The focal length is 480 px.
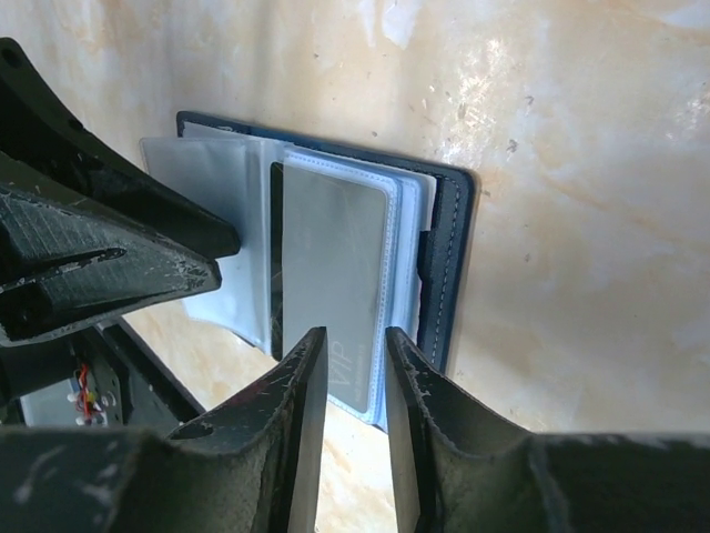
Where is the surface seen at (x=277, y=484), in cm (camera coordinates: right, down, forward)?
(-1.2, 3.3, 7.2)

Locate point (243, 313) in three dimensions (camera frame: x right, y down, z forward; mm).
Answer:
(-52, 22, 225)

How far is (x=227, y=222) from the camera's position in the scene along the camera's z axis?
20.8 centimetres

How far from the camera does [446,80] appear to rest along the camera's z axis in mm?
134

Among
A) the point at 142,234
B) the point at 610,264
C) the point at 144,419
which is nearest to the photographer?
the point at 610,264

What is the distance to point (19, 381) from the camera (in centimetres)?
40.2

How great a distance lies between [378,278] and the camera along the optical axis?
162 millimetres

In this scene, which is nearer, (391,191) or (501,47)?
(501,47)

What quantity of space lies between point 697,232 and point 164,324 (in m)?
0.299

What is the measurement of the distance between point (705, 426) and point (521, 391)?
46 millimetres

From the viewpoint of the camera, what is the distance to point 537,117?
0.392 feet

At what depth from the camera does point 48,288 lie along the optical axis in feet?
0.605

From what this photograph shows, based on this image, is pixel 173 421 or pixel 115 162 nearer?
pixel 115 162

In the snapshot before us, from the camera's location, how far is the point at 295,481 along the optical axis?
8.8 cm

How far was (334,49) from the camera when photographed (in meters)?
0.159

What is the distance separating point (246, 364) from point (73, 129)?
0.445ft

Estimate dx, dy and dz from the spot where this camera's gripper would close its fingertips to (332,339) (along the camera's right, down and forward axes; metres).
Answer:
(-0.009, 0.007, 0.038)

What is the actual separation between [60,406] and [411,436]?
0.545 m

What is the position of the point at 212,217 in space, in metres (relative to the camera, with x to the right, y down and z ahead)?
(-0.060, -0.021, 0.204)

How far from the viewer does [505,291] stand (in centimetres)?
13.8

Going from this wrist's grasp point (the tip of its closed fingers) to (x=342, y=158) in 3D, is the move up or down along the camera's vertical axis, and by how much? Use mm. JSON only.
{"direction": "up", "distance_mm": 58}

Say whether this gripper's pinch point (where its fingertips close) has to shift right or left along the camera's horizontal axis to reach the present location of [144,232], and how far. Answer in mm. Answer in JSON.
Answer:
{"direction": "left", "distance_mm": 76}

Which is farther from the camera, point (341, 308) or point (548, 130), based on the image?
point (341, 308)

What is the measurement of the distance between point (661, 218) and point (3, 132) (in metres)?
0.226

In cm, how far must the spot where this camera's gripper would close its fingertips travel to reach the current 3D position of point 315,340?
2.3

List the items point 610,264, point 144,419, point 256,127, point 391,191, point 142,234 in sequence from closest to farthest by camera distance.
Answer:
point 610,264, point 391,191, point 142,234, point 256,127, point 144,419

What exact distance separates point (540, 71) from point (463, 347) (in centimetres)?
8.4
